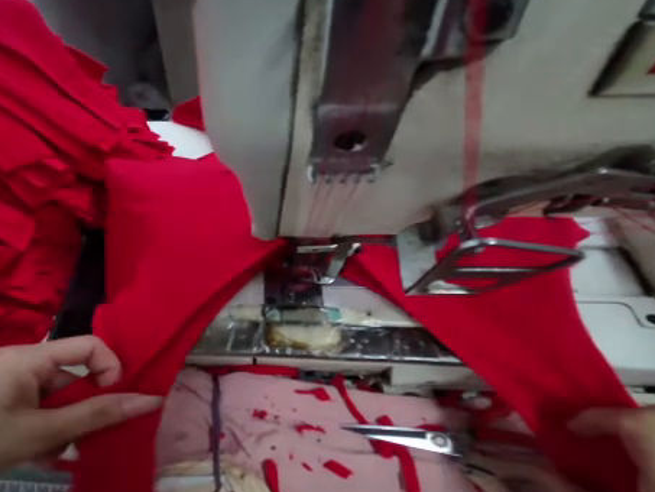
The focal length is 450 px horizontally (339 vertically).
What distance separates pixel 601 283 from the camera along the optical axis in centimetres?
31.2

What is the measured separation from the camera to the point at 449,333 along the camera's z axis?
0.842 feet

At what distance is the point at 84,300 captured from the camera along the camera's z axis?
14.57 inches

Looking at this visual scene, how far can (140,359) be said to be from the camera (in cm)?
22.0

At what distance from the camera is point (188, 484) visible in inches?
9.85

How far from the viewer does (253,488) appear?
0.260m

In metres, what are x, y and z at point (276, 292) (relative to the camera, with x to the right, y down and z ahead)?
(-0.032, 0.038, 0.270)

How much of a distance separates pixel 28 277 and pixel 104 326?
12.9 cm

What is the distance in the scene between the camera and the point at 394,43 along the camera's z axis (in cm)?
10.4

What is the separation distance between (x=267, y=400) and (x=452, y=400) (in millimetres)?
127

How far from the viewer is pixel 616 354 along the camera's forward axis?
0.876ft

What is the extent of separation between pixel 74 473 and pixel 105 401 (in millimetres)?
42

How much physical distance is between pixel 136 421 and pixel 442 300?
179mm

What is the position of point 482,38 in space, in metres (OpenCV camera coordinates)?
(0.028, -0.054, 0.103)

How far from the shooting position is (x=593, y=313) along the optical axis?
0.945ft

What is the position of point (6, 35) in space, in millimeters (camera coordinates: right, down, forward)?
(-216, -191, 277)
